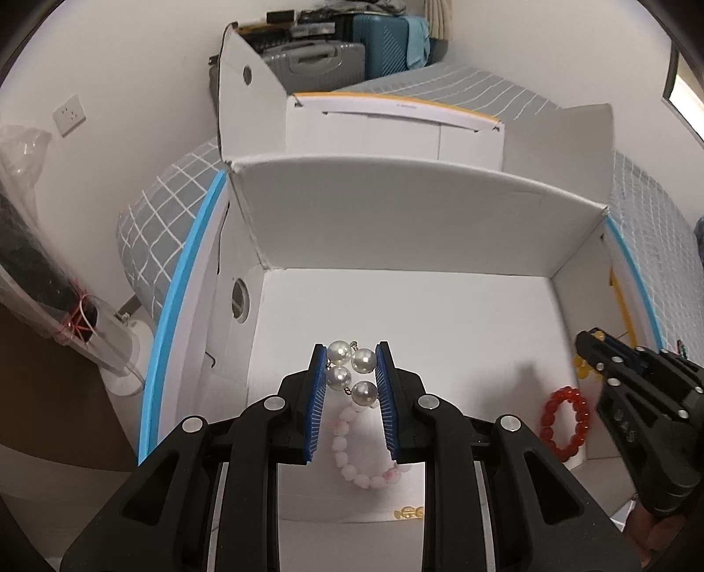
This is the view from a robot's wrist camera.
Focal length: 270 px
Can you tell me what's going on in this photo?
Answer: A black gripper holds a cluster of shiny pearl-like beads over an open white cardboard box containing a pale pink and a red bead bracelet, with a bed and luggage in the background.
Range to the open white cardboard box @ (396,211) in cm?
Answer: 19.2
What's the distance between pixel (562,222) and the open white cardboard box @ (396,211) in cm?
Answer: 16.0
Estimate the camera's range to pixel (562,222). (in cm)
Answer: 18.5
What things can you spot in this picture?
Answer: There are black gripper jaws with blue pads, a pearl-like beaded piece, pink and red bead bracelets, an open white box, a bed with a grid-patterned cover, suitcases and a wall socket.
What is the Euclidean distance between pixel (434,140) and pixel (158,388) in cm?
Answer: 42.3
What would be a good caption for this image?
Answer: A gripper lifts pearly beads above an open box of bracelets.
